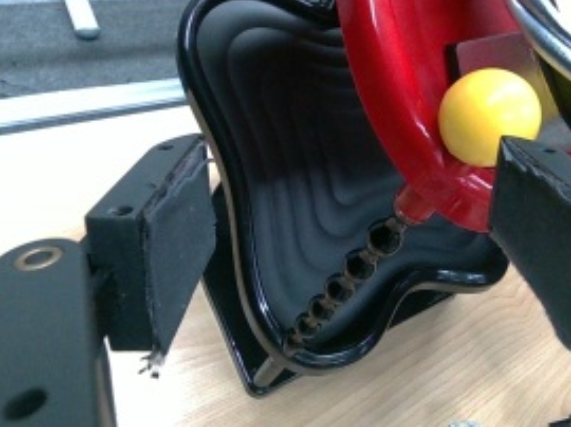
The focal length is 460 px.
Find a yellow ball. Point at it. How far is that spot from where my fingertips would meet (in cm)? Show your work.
Where the fingertips would meet: at (364, 181), depth ≈ 11.2 cm
Yellow ball: at (489, 108), depth ≈ 13.8 cm
Forward = object depth − fingertip depth = 13.8 − 11.2 = 2.6 cm
Right of the fingertips ≈ 4.0 cm
Down from the fingertips ≈ -2.1 cm
Distance = √(forward² + right² + down²) = √(2.6² + 4.0² + (-2.1)²) = 5.2 cm
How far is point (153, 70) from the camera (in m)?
1.426
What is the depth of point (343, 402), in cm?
41.3
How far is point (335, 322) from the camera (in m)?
0.350
